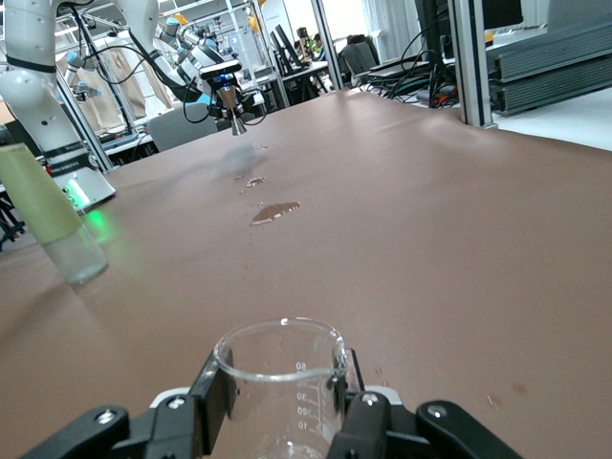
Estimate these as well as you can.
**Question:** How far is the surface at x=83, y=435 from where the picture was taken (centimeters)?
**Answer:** roughly 9.8 centimeters

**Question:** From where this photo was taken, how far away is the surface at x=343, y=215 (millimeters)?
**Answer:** roughly 547 millimeters

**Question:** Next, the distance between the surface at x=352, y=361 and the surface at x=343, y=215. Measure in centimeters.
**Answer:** roughly 40.5 centimeters

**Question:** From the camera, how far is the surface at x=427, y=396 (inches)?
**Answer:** roughly 10.0 inches

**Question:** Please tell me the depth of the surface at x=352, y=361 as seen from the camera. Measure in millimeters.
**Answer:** roughly 151 millimeters

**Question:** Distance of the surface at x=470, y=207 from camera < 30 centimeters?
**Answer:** no

